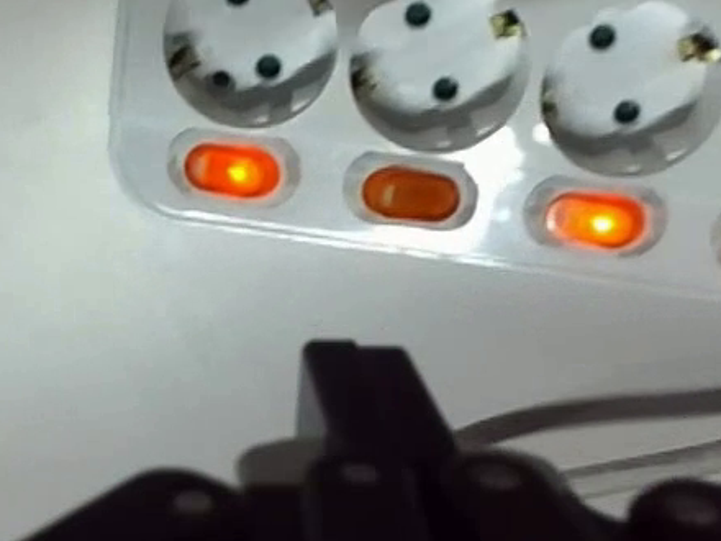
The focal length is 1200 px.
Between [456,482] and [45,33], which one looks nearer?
[456,482]

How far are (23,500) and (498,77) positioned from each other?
0.186 m

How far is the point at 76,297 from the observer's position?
1.080ft

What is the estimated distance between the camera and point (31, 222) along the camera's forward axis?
0.320 meters

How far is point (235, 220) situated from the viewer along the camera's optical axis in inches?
11.23

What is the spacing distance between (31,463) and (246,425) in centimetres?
6.6

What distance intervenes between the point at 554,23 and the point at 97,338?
0.488ft

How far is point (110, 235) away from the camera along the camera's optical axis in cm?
32.4

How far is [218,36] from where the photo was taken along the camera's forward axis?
28.4cm

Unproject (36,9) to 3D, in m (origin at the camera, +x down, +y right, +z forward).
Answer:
(-0.067, -0.082, 0.299)

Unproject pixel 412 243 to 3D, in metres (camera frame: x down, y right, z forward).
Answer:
(-0.006, 0.011, 0.289)

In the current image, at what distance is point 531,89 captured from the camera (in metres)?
0.277

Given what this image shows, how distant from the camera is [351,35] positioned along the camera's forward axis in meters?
0.273

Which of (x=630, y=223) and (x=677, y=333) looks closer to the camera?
(x=630, y=223)

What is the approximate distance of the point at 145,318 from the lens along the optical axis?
333mm

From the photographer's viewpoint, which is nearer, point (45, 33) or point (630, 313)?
point (45, 33)

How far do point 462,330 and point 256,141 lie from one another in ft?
0.309

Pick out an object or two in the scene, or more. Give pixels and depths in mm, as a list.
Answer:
- adjoining socket (439,61): 288 mm
